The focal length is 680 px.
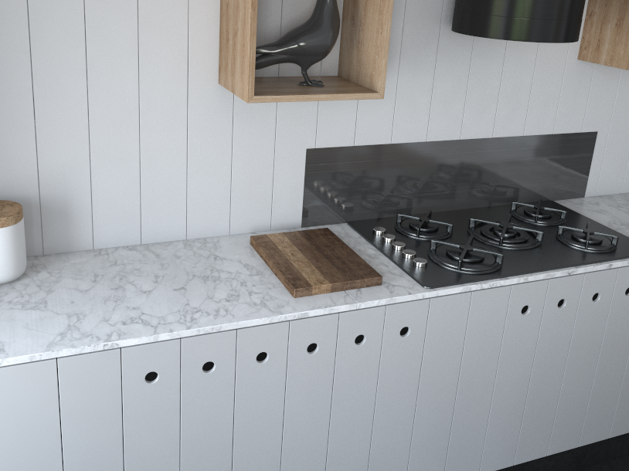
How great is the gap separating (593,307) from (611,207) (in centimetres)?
68

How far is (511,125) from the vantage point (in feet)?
8.88

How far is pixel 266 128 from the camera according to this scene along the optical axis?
2.28 meters

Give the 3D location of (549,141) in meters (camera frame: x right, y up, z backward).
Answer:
(0.96, 0.39, -2.81)

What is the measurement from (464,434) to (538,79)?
1364mm

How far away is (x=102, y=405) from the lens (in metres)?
1.78

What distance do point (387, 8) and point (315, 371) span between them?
1.08 metres

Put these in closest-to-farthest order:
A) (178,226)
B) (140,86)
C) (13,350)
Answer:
(13,350)
(140,86)
(178,226)

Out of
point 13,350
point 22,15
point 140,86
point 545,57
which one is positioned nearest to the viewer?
point 13,350

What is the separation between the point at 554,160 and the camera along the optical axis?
2867 mm

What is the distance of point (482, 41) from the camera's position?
2.50 m

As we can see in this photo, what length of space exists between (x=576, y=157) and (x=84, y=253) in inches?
79.8

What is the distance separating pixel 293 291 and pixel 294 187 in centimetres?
54

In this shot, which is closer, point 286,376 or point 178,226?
point 286,376

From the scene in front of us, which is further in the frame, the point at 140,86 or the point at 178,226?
the point at 178,226

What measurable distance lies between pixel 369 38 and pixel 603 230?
48.8 inches

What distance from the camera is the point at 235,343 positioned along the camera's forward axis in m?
1.87

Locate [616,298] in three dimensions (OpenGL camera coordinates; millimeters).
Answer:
(1060, -218, -2456)

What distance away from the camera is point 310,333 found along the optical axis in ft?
6.44

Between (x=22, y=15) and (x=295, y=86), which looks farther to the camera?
(x=295, y=86)

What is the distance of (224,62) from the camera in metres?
2.07

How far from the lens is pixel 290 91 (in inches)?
78.9

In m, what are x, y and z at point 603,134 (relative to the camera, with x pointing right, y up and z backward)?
(1.23, 0.43, -2.92)
